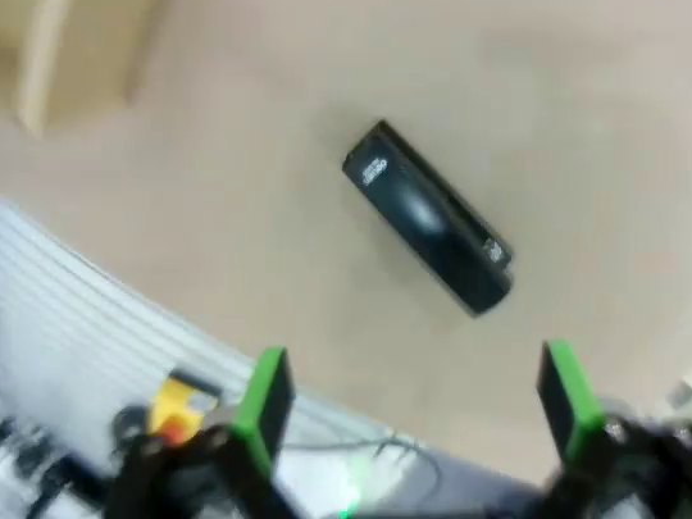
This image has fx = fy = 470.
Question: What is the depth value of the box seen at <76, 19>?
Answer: 177 mm.

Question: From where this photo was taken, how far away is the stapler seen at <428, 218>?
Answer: Approximately 242 mm.

